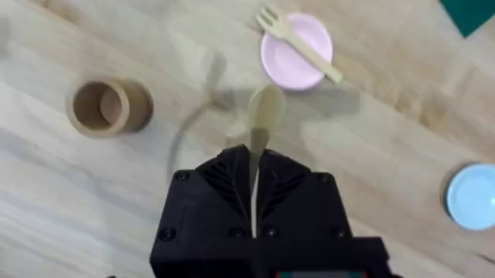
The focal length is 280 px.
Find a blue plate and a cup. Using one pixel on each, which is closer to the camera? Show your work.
Blue plate: at (470, 196), depth ≈ 34.6 cm
Cup: at (108, 107), depth ≈ 30.6 cm
Depths: 30.6 < 34.6
Answer: cup
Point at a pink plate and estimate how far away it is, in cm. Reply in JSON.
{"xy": [304, 66], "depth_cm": 31.8}
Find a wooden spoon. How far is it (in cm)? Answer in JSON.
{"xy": [265, 110], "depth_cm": 19.7}
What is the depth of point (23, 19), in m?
0.30
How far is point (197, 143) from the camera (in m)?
0.33
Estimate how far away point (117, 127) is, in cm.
26.3
